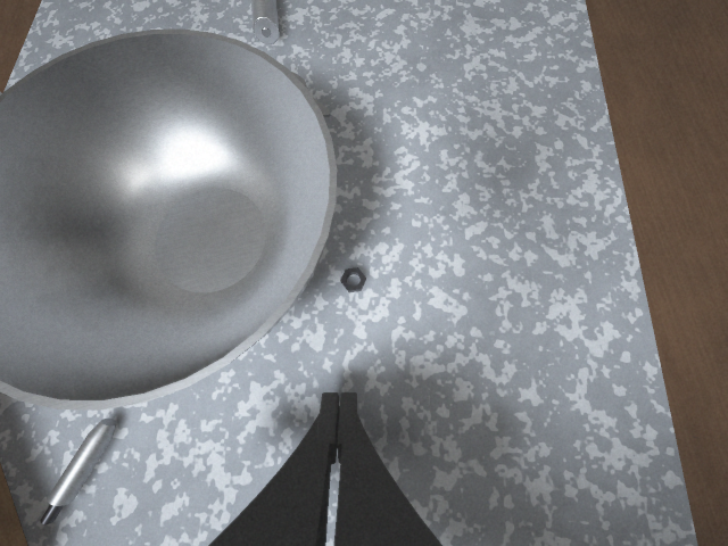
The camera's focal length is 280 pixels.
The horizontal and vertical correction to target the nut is 0.003 m to the right and 0.044 m up.
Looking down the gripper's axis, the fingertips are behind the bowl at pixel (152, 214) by 0.080 m.
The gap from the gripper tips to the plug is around 0.132 m.
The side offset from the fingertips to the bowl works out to 0.118 m to the left.
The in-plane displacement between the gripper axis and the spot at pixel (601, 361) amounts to 0.142 m to the right and 0.007 m up.
